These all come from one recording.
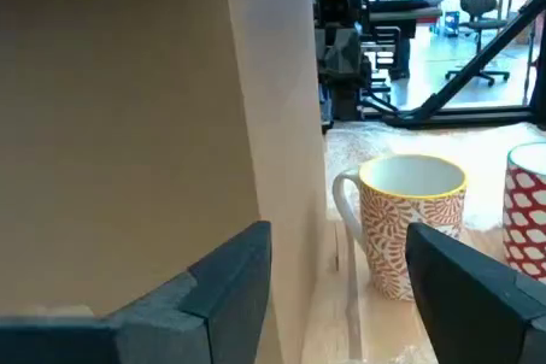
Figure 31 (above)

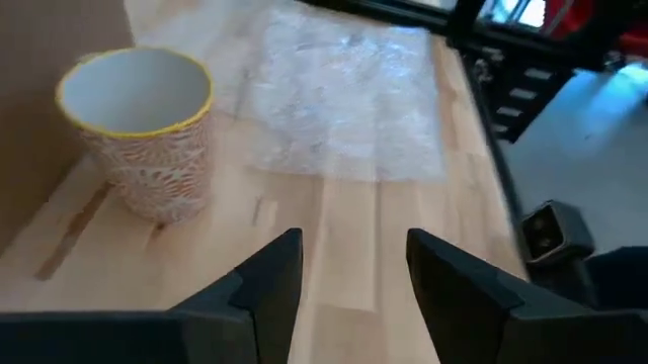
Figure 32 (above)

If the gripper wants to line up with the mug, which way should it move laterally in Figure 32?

left

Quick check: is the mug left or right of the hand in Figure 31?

right

